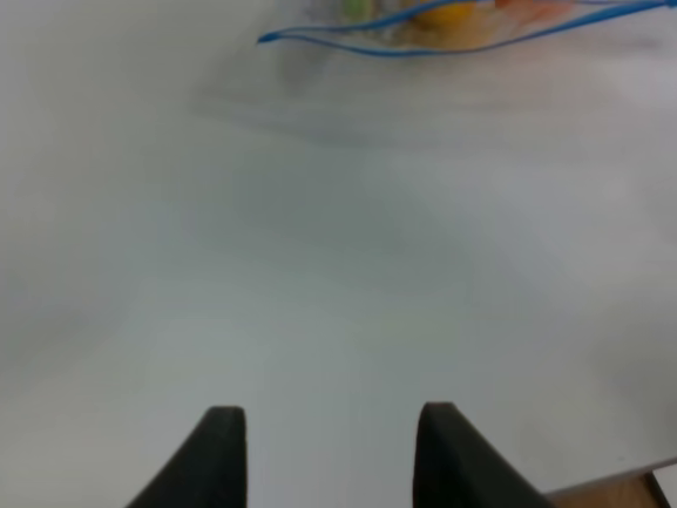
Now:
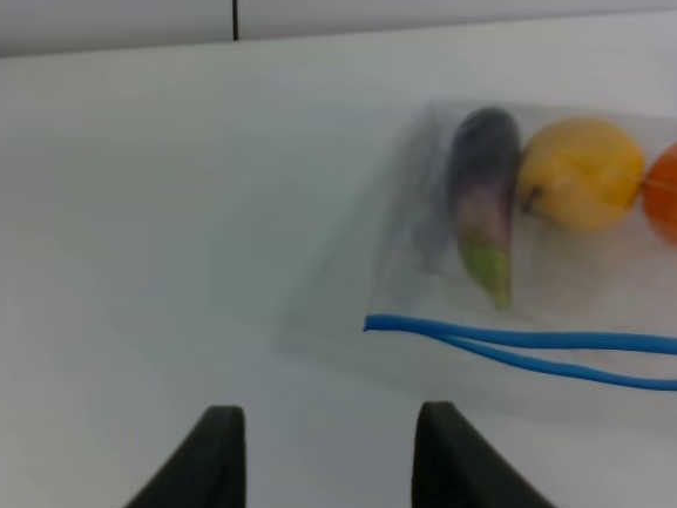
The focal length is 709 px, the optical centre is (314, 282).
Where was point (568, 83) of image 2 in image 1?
out of view
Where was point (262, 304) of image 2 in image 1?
[161, 63]
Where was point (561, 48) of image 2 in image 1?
out of view
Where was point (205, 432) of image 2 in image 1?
on the gripper
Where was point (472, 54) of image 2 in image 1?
out of view
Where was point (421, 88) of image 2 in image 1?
out of view
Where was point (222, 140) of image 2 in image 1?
out of view
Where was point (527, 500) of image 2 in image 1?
on the gripper
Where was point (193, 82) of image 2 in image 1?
out of view
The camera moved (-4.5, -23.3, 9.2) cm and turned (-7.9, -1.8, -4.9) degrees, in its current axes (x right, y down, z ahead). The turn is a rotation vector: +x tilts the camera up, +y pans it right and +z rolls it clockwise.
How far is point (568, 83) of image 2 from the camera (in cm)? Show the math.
Same point in image 1: out of view, so can't triangulate
Depth ~ 48.3 cm
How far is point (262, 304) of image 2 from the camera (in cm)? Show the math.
Same point in image 1: (161, 63)
Lens distortion: small
Without the rotation = (161, 63) rotated by (7.9, 1.8, 4.9) degrees = (201, -60)
Disparity in y = -60 - 304 = -364 px
Pixels from centre = -60 - 282 = -342 px
Depth = (focal length * move down - pixels from centre * move ahead) / disparity = (709 * (-23.3) - (-342) * 9.2) / (-364) = (-16519.7 - (-3146.4)) / (-364) = -13373.3 / (-364) = 36.7 cm
